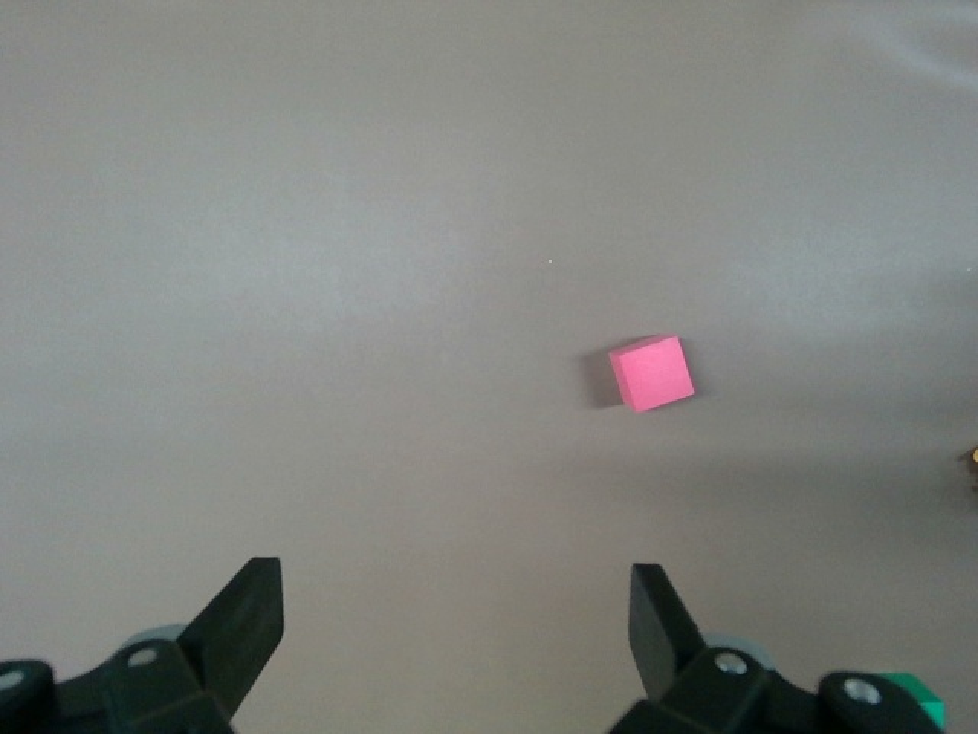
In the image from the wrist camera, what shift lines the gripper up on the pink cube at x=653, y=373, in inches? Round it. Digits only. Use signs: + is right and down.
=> 6, -1
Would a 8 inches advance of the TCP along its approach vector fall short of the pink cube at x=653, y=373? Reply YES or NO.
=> YES
